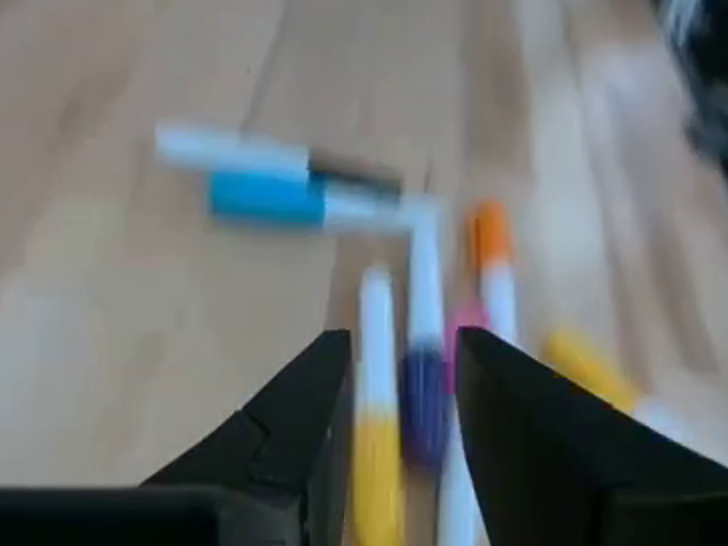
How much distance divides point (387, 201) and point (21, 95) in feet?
0.413

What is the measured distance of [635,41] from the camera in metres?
0.462

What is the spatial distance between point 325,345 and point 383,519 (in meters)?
0.085

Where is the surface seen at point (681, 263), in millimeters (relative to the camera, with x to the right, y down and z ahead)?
(154, -5, 316)

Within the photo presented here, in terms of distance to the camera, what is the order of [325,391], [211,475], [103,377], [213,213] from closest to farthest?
1. [211,475]
2. [325,391]
3. [103,377]
4. [213,213]

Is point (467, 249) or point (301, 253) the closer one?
point (301, 253)

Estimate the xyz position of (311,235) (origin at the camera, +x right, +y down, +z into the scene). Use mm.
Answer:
(-18, -13, 221)

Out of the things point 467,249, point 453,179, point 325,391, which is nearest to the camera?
point 325,391

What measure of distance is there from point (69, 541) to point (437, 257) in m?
0.201

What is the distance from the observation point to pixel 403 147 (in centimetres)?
27.2

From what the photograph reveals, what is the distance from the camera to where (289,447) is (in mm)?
67

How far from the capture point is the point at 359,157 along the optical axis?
256 mm

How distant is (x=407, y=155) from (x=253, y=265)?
97 mm

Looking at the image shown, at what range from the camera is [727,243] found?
1.144ft

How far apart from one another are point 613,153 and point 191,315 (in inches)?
10.23

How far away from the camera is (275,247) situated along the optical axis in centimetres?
21.1

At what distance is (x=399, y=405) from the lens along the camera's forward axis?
194 millimetres

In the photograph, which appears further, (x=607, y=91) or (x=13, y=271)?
(x=607, y=91)

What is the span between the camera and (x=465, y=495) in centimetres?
18.2

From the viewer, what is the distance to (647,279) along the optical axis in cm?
29.5

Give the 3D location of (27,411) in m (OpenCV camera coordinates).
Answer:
(-0.079, 0.032, 0.151)

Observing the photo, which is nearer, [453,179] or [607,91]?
[453,179]

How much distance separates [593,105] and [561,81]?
0.023 metres
